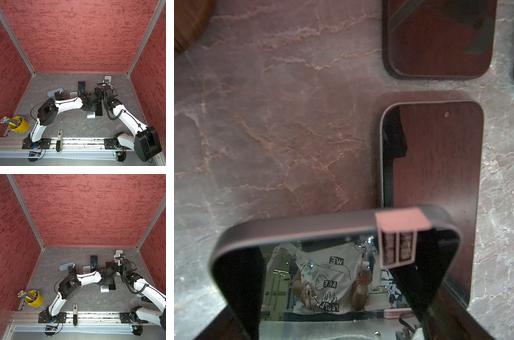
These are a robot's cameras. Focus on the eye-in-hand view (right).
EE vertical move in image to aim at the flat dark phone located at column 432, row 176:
up
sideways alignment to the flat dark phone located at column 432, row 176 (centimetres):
5.9 to the right
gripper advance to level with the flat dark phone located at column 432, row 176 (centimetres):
4.3
